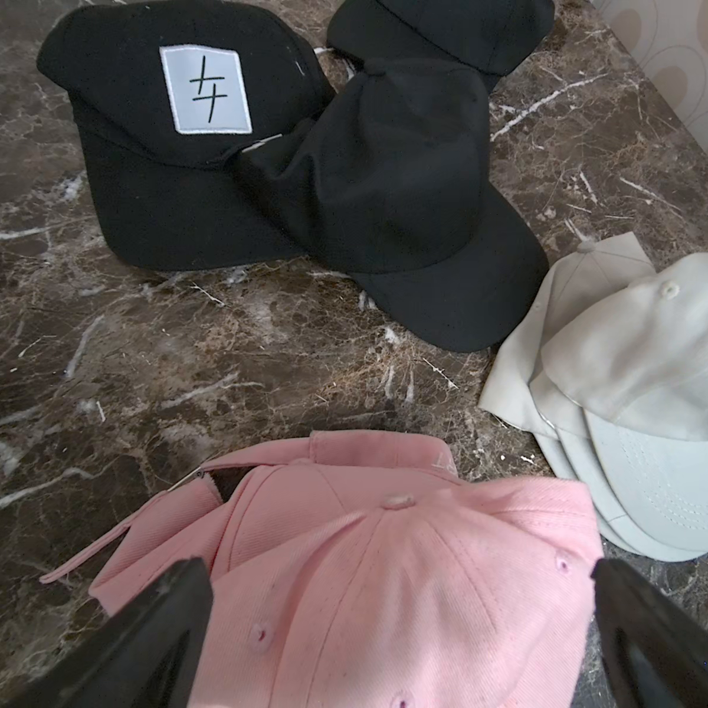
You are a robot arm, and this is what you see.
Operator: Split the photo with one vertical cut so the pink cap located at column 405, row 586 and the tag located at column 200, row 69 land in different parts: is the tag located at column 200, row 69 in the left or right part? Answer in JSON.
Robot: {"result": "left"}
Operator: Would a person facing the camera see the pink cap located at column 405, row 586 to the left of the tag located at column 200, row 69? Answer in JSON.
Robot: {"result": "yes"}
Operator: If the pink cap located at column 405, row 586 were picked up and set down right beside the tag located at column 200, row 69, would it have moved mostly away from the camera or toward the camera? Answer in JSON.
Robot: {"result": "away from the camera"}
